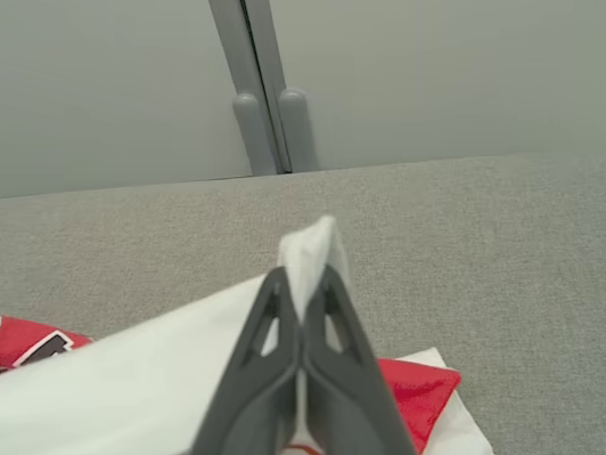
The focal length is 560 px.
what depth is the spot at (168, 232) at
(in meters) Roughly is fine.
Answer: 0.46
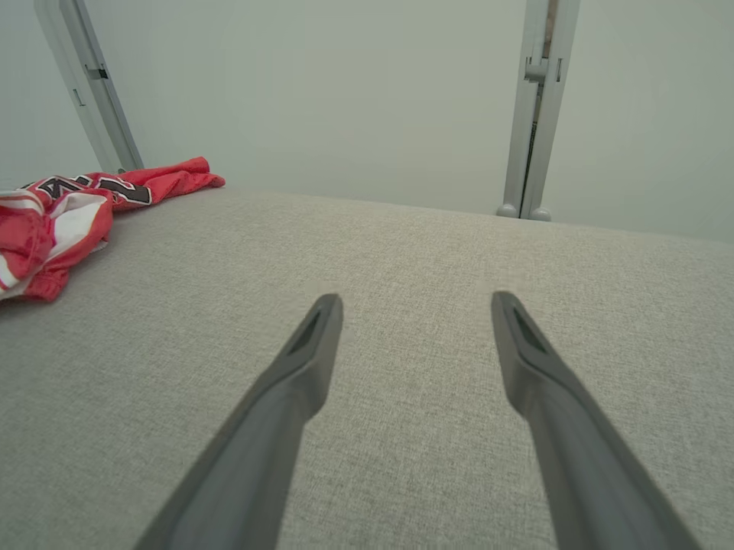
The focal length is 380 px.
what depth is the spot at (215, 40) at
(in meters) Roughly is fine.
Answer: 0.80
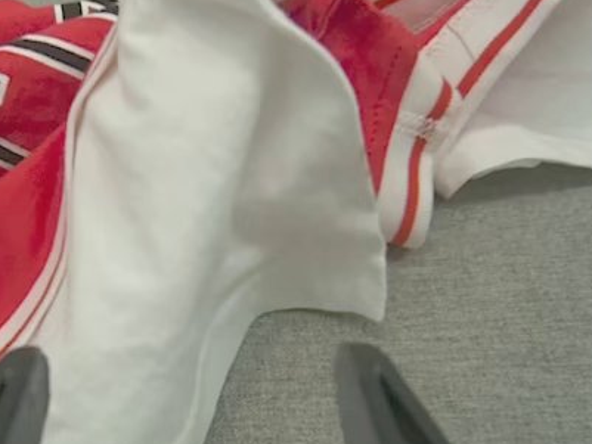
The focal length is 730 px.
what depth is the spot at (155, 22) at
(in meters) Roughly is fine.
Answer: 0.16
